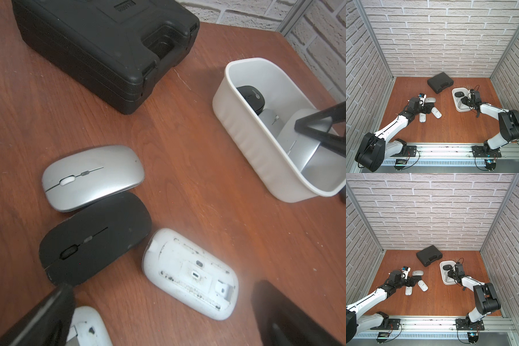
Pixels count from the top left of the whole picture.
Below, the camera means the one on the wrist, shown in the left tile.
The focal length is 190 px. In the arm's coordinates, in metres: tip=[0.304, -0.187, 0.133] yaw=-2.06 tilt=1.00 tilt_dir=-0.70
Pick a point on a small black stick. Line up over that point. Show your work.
Small black stick: pixel (344, 195)
Where the gripper would land: (128, 289)
Offset right in the picture ≈ 0.402 m
Offset up in the picture ≈ 0.152 m
Picture right, in the arm's axes = (cos(yaw), sin(yaw)) = (cos(-2.06), sin(-2.06)) = (-0.470, -0.883)
Picture up, in the arm's axes = (-sin(yaw), cos(yaw)) = (0.883, -0.470)
Move = offset right * picture right + offset up * picture up = 0.402 * (-0.470, -0.883) + 0.152 * (0.883, -0.470) = (-0.055, -0.426) m
Target = tip + move = (0.304, -0.187) + (-0.055, -0.426) = (0.249, -0.613) m
Distance to move = sqrt((-0.055)^2 + (-0.426)^2) = 0.430 m
Lined up already (within 0.02 m)? 0.430 >= 0.02, so no
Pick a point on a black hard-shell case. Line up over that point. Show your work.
Black hard-shell case: pixel (102, 45)
Where the gripper would land: (128, 289)
Offset right in the picture ≈ -0.066 m
Offset up in the picture ≈ 0.247 m
Picture right, in the arm's axes = (cos(yaw), sin(yaw)) = (cos(-2.06), sin(-2.06)) = (-0.470, -0.883)
Picture up, in the arm's axes = (-sin(yaw), cos(yaw)) = (0.883, -0.470)
Move = offset right * picture right + offset up * picture up = -0.066 * (-0.470, -0.883) + 0.247 * (0.883, -0.470) = (0.249, -0.058) m
Target = tip + move = (0.304, -0.187) + (0.249, -0.058) = (0.553, -0.245) m
Distance to move = sqrt(0.249^2 + (-0.058)^2) = 0.256 m
Lined up already (within 0.02 m)? 0.256 >= 0.02, so no
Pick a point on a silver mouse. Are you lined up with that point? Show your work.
Silver mouse: pixel (301, 147)
Where the gripper would land: (128, 289)
Offset right in the picture ≈ 0.262 m
Offset up in the picture ≈ 0.197 m
Picture right, in the arm's axes = (cos(yaw), sin(yaw)) = (cos(-2.06), sin(-2.06)) = (-0.470, -0.883)
Picture up, in the arm's axes = (-sin(yaw), cos(yaw)) = (0.883, -0.470)
Move = offset right * picture right + offset up * picture up = 0.262 * (-0.470, -0.883) + 0.197 * (0.883, -0.470) = (0.051, -0.324) m
Target = tip + move = (0.304, -0.187) + (0.051, -0.324) = (0.355, -0.511) m
Distance to move = sqrt(0.051^2 + (-0.324)^2) = 0.328 m
Lined up (within 0.02 m)? 0.328 >= 0.02, so no
